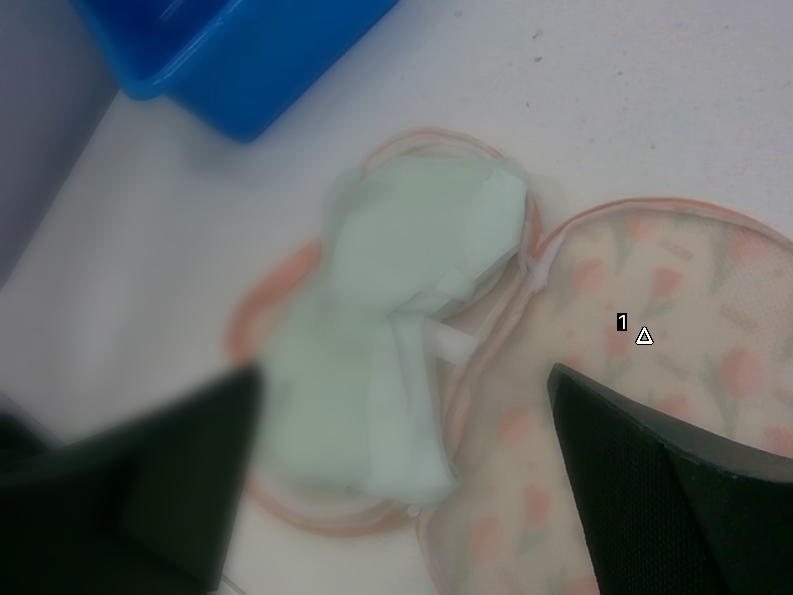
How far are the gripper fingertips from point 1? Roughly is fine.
approximately 9 inches
